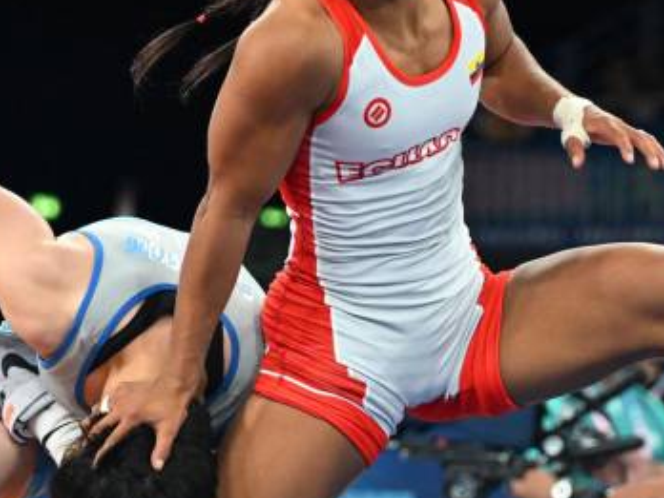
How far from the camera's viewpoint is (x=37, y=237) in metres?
7.08

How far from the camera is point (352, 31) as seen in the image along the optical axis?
6652mm

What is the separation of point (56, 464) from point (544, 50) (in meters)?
21.9

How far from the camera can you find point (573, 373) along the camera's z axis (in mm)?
6973

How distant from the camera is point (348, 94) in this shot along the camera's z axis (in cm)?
664

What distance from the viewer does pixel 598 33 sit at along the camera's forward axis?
86.0 ft

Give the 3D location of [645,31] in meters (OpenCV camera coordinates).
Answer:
(1.80, -1.25, 26.03)

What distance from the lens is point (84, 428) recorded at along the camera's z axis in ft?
22.8

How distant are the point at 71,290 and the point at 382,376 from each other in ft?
1.66

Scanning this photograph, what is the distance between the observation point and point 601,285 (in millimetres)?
6844

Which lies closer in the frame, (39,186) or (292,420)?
(292,420)

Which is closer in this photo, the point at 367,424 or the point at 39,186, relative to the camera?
the point at 367,424

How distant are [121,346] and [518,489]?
444cm

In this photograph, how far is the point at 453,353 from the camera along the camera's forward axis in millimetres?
6997

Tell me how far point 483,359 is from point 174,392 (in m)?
0.53

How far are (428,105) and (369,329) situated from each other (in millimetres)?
389

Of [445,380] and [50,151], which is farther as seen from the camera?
[50,151]

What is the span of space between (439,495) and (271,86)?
6.41 meters

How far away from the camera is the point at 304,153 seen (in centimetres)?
686

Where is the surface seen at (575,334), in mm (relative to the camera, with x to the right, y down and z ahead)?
(370, 131, 6903)

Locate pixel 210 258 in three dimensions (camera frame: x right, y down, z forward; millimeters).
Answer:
(-177, 14, 6611)
